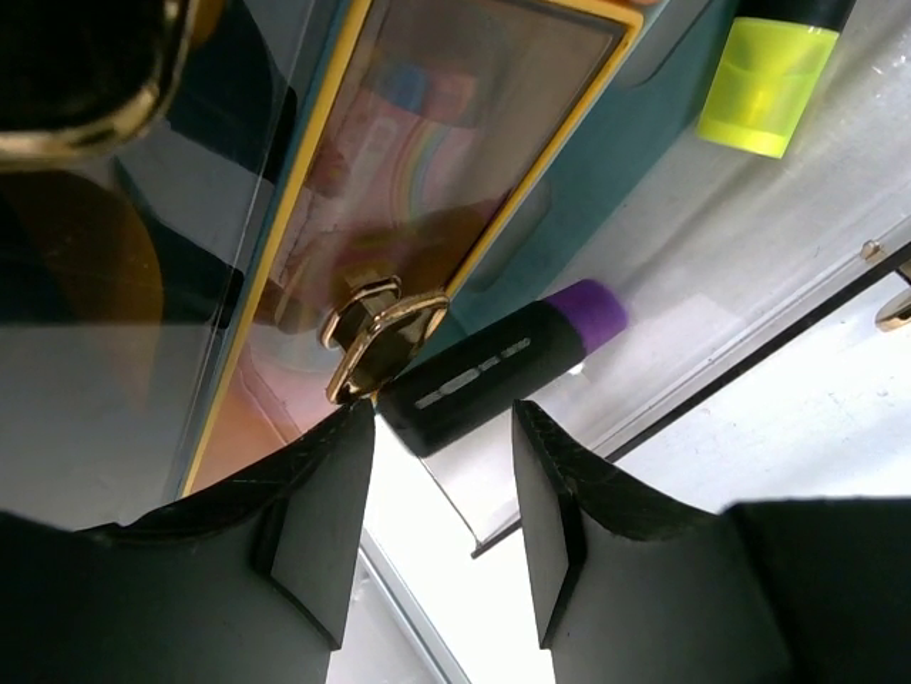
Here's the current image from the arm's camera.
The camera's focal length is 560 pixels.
**Question:** Lateral shift needed to align the end effector with the purple-capped highlighter seen at (x=473, y=381)? A rough figure will do. Tell me briefly.
**Answer:** 1 centimeter right, roughly.

**Question:** At what distance from the camera does the purple-capped highlighter seen at (x=473, y=381) appear? A rough figure will do. Answer in a sentence.
**Answer:** It's about 16 centimeters away.

